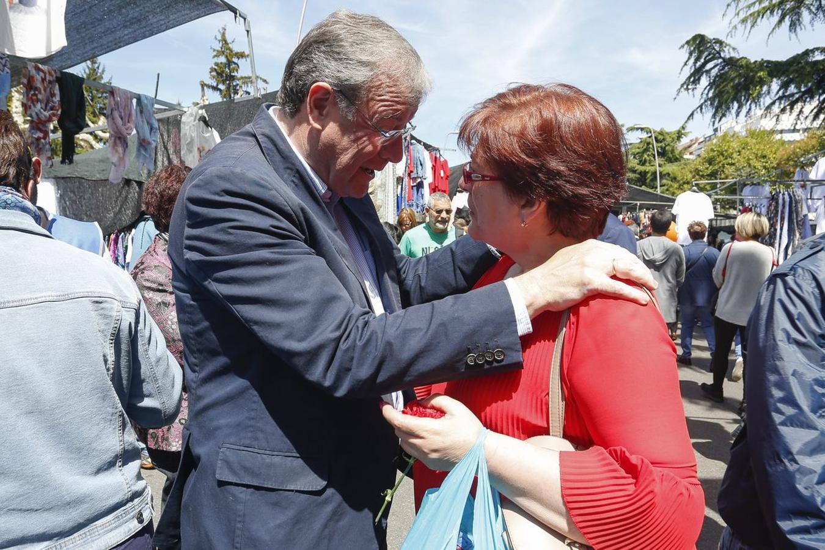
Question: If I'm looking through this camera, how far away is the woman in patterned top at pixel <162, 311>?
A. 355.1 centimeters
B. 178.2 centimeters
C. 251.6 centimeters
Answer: A

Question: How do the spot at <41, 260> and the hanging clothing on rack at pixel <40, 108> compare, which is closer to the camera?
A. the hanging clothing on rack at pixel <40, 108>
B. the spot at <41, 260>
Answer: B

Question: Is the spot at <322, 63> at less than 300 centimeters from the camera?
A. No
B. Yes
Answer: B

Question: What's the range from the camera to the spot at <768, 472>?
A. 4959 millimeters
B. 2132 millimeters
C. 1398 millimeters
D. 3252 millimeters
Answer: B

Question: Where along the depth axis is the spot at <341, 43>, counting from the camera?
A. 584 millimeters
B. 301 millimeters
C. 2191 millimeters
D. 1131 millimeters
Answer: C

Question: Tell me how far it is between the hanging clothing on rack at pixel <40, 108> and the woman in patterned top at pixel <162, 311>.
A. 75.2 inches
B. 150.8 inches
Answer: A

